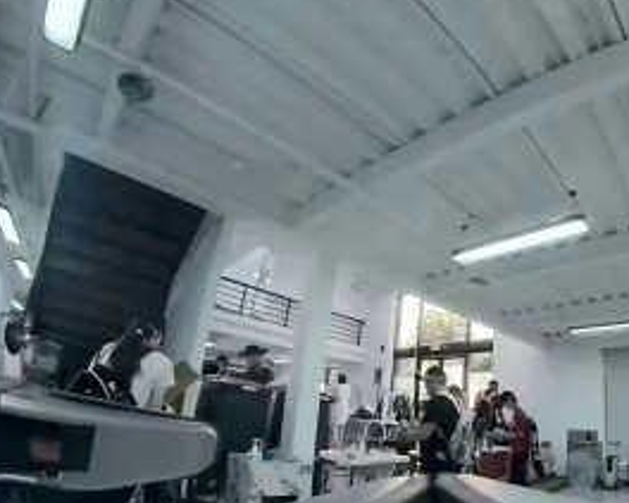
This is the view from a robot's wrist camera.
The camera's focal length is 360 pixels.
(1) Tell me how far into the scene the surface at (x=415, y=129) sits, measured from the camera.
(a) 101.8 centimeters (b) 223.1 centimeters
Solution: b
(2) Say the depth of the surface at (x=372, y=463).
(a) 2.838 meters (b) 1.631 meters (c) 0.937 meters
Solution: a
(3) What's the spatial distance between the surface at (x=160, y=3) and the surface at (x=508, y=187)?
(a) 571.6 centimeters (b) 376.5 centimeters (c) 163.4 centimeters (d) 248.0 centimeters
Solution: d
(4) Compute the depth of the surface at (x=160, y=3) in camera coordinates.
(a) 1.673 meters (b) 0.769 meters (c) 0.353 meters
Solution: a
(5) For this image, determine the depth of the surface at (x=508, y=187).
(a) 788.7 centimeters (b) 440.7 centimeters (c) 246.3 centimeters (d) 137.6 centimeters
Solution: c
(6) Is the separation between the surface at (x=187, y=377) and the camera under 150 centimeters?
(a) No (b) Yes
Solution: a
